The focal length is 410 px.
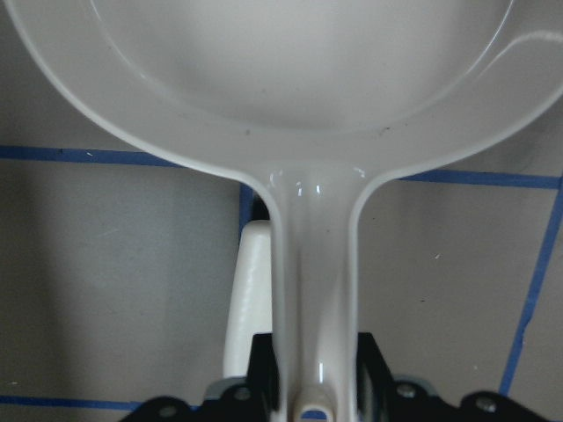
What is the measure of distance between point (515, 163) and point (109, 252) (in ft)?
1.067

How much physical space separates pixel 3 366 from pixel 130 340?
0.124 meters

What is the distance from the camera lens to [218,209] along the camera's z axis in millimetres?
320

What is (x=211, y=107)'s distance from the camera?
0.199m

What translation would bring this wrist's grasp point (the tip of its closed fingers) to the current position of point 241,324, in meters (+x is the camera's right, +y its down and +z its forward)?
(-0.041, 0.022, 0.128)

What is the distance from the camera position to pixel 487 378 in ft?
1.217

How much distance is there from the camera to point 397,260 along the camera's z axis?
1.094 ft

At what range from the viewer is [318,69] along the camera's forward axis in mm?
200

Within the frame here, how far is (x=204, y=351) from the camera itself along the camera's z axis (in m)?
0.362

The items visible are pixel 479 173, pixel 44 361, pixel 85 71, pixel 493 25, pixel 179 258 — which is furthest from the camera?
pixel 44 361

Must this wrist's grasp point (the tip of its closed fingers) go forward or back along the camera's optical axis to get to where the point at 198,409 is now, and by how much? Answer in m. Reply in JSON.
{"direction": "back", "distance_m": 0.048}

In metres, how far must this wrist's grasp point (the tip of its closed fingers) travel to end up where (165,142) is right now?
0.104

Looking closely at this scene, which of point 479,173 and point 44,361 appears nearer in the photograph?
point 479,173

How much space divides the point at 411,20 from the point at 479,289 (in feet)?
0.783

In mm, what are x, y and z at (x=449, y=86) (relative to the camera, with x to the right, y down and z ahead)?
(81, -61, 199)

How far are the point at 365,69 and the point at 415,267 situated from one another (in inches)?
7.52

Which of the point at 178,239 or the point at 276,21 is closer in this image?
the point at 276,21

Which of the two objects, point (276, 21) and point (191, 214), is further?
point (191, 214)

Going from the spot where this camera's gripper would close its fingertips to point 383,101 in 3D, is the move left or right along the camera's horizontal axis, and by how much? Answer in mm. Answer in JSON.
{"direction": "right", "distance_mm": 38}

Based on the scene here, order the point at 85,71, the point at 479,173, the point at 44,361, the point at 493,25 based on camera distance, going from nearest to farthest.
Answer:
the point at 85,71 < the point at 493,25 < the point at 479,173 < the point at 44,361

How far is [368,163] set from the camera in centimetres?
17.2

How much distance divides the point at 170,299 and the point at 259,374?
0.237 meters

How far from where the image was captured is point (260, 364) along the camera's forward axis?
133 mm

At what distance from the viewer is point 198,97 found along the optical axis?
198 millimetres

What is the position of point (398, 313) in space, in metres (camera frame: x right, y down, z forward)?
(0.099, 0.086, 0.349)

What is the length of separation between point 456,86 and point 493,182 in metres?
0.143

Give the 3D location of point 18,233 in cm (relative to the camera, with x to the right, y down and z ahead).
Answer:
(-21.2, 1.7, 32.7)
